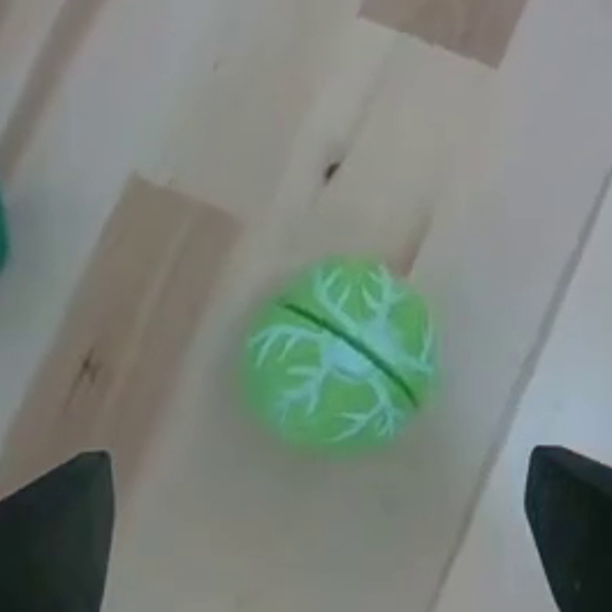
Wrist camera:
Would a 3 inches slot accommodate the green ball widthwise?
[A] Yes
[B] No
A

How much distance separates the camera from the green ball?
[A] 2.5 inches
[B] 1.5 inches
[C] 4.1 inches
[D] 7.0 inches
D

